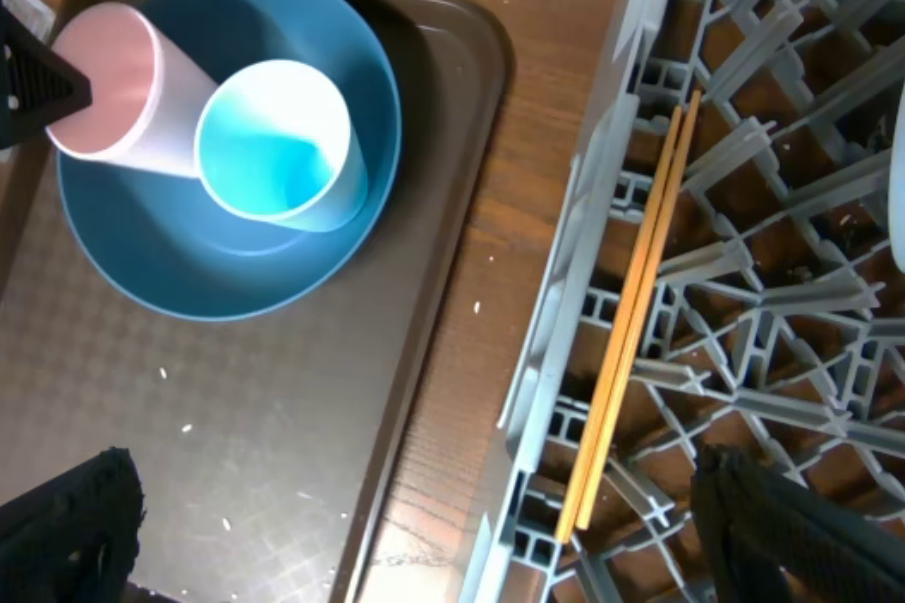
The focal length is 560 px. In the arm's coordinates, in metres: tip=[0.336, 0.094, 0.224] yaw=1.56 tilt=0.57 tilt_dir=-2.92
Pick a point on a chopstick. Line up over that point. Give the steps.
Chopstick: pixel (674, 182)
Spot straight below the gripper: (463, 399)
Gap right in the image ~ 0.097 m
Gap up in the image ~ 0.101 m
Image right, in the arm's axes = (cos(yaw), sin(yaw)) = (cos(1.56), sin(1.56)) = (0.011, 1.000)
Image up, in the arm's axes = (-sin(yaw), cos(yaw)) = (-1.000, 0.011)
Move = gap right * image right + gap up * image up = 0.097 * (0.011, 1.000) + 0.101 * (-1.000, 0.011) = (-0.100, 0.098) m
Goal = tip + move = (0.336, 0.094) + (-0.100, 0.098) = (0.236, 0.192) m
Length of the move = sqrt((-0.100)**2 + 0.098**2) = 0.140 m
Already lined up (within 0.02 m)? 0.140 >= 0.02, so no
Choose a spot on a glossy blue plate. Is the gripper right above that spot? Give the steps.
Glossy blue plate: pixel (205, 265)
Spot straight below the gripper: (463, 399)
Gap right in the image ~ -0.158 m
Gap up in the image ~ 0.079 m
Image right, in the arm's axes = (cos(yaw), sin(yaw)) = (cos(1.56), sin(1.56)) = (0.011, 1.000)
Image up, in the arm's axes = (-sin(yaw), cos(yaw)) = (-1.000, 0.011)
Move = gap right * image right + gap up * image up = -0.158 * (0.011, 1.000) + 0.079 * (-1.000, 0.011) = (-0.081, -0.157) m
Goal = tip + move = (0.336, 0.094) + (-0.081, -0.157) = (0.255, -0.063) m
Length of the move = sqrt((-0.081)**2 + (-0.157)**2) = 0.177 m
Lined up (within 0.02 m)? 0.177 >= 0.02, so no
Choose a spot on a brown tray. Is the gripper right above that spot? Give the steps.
Brown tray: pixel (289, 387)
Spot straight below the gripper: (463, 399)
Gap right in the image ~ -0.104 m
Gap up in the image ~ 0.006 m
Image right, in the arm's axes = (cos(yaw), sin(yaw)) = (cos(1.56), sin(1.56)) = (0.011, 1.000)
Image up, in the arm's axes = (-sin(yaw), cos(yaw)) = (-1.000, 0.011)
Move = gap right * image right + gap up * image up = -0.104 * (0.011, 1.000) + 0.006 * (-1.000, 0.011) = (-0.007, -0.104) m
Goal = tip + move = (0.336, 0.094) + (-0.007, -0.104) = (0.329, -0.010) m
Length of the move = sqrt((-0.007)**2 + (-0.104)**2) = 0.104 m
Lined up (within 0.02 m)? 0.104 >= 0.02, so no
